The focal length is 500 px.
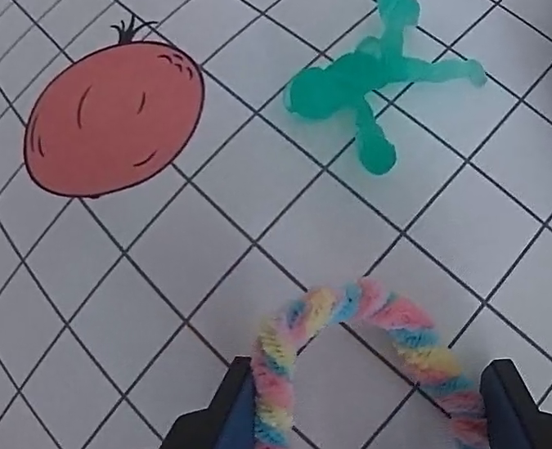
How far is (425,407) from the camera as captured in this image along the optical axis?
0.120 meters

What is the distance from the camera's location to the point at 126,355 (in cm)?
13.9

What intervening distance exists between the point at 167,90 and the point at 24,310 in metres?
0.087

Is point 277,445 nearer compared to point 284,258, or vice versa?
point 277,445

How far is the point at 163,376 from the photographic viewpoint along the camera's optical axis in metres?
0.136

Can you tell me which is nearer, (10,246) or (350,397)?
(350,397)

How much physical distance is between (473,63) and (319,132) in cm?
5.2

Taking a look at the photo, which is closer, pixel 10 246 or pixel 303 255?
pixel 303 255

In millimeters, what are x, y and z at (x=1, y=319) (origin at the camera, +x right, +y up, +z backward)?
(-95, -31, -151)

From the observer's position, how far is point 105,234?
152 mm

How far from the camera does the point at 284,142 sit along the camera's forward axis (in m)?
0.150

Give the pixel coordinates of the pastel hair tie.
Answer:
(367, 425)

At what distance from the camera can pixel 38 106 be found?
0.175 metres

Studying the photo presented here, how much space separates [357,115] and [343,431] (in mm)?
88

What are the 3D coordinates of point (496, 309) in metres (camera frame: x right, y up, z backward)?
(0.059, -0.023, -0.124)

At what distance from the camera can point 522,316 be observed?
4.80 inches

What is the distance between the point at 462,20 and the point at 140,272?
0.437 ft

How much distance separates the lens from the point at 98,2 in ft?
0.614
